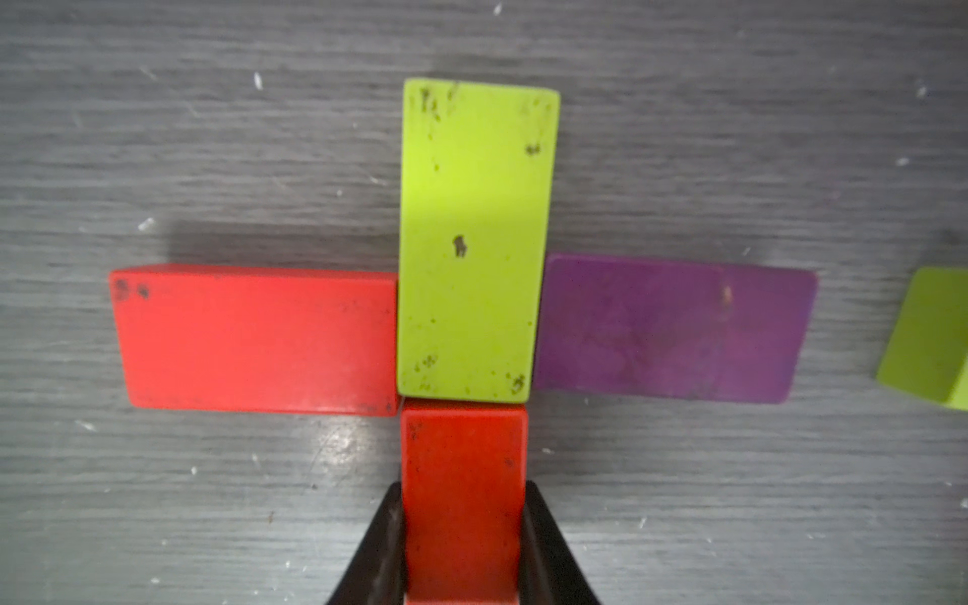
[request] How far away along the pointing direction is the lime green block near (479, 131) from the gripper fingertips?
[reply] approximately 0.8 cm
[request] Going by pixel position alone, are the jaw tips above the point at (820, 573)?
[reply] yes
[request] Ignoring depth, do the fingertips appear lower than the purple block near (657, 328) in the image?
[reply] yes
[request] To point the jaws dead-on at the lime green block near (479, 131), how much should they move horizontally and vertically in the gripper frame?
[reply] right by 0.2 cm / up by 8.7 cm
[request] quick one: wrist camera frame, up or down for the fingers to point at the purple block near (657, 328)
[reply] up
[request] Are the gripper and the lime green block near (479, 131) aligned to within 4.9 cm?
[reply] no
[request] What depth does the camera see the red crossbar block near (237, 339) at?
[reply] approximately 7.4 cm
